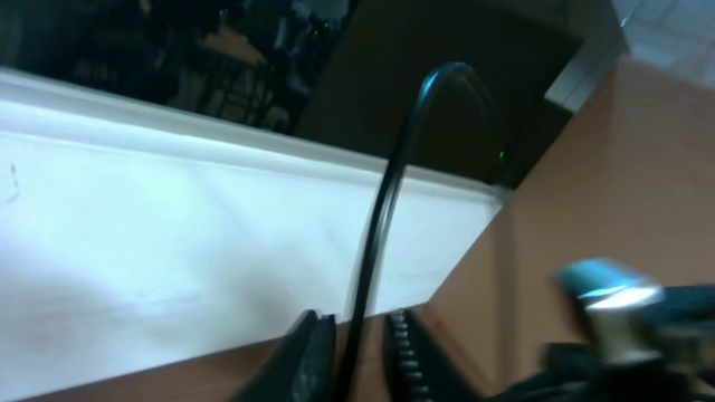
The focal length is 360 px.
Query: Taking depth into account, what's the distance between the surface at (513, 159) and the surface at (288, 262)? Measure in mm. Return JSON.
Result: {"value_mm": 617}
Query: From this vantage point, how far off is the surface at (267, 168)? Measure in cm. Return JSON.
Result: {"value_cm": 42.2}
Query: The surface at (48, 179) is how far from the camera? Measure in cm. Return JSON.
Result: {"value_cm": 29.6}
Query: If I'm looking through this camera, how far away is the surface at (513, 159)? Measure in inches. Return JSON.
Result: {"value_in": 34.8}
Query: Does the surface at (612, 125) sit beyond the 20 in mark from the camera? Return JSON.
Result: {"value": true}
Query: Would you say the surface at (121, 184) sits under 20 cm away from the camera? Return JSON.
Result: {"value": false}
